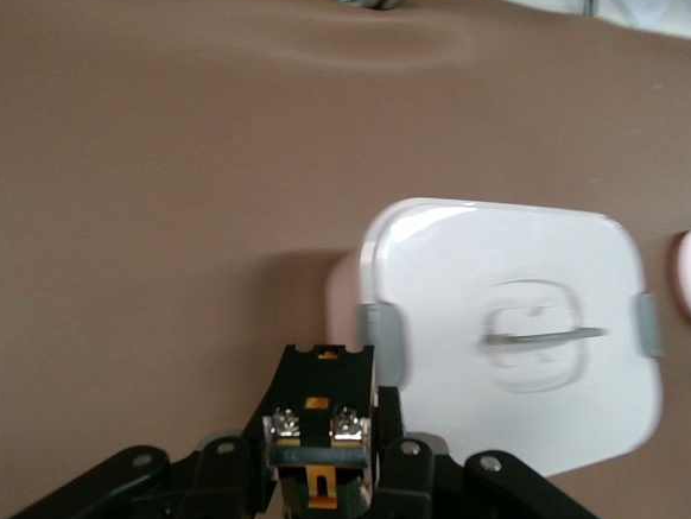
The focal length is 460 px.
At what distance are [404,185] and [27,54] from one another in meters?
0.388

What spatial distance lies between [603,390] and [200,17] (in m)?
0.546

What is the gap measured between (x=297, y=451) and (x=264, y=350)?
34.5cm

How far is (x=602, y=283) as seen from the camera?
1.449ft

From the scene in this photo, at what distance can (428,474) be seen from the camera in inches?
4.17

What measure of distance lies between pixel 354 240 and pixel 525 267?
0.186m

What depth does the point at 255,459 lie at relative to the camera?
124 mm

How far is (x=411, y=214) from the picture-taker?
363mm

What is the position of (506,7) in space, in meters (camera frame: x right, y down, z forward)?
(0.241, -0.376, 0.672)

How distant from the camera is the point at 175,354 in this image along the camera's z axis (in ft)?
1.377

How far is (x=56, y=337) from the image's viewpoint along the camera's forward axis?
0.386m

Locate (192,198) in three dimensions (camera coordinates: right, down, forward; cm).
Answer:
(-14.7, -5.8, 44.7)

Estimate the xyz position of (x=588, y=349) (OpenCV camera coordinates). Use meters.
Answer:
(0.227, 0.084, 0.421)

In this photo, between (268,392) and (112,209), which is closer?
(268,392)

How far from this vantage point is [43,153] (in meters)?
0.402

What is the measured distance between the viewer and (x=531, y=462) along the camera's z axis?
0.376 metres

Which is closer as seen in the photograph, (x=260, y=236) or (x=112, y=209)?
(x=112, y=209)

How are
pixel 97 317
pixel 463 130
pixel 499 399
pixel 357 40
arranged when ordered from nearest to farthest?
pixel 499 399
pixel 97 317
pixel 357 40
pixel 463 130

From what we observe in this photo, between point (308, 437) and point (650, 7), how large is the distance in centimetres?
104.0

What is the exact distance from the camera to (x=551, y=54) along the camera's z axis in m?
0.697

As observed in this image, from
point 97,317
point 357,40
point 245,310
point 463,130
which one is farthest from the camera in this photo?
point 463,130

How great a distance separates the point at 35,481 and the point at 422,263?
34.7cm

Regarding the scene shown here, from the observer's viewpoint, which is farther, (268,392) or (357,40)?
(357,40)
